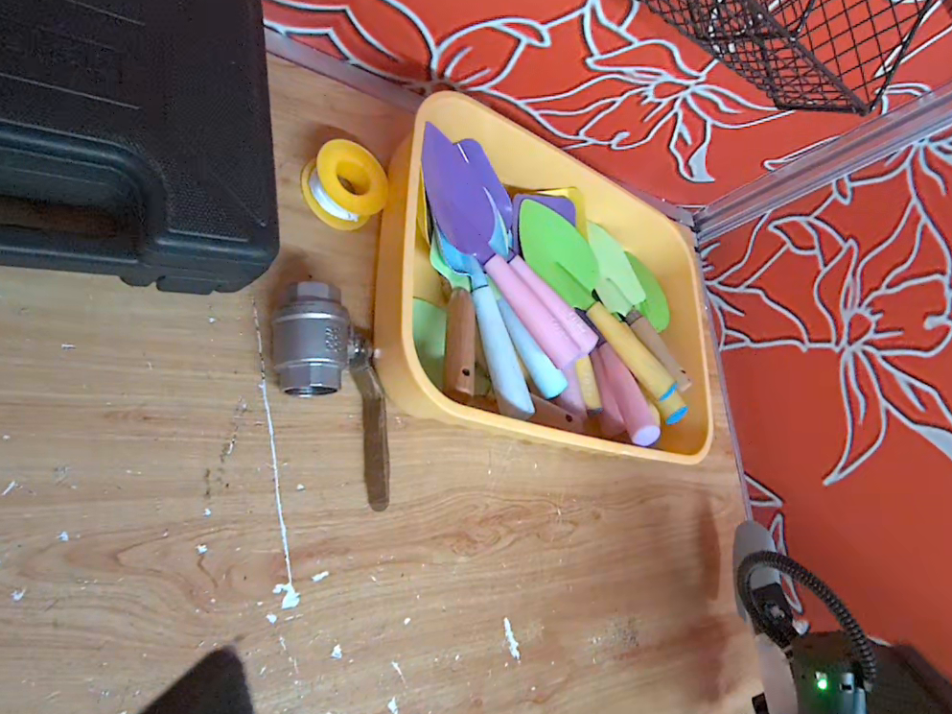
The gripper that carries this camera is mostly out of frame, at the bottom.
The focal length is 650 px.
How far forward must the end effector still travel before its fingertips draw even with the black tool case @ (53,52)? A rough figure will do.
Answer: 28 cm from the fingertips.
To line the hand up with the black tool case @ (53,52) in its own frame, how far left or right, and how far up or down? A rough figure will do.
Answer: It's 25 cm to the left and 5 cm up in the gripper's frame.
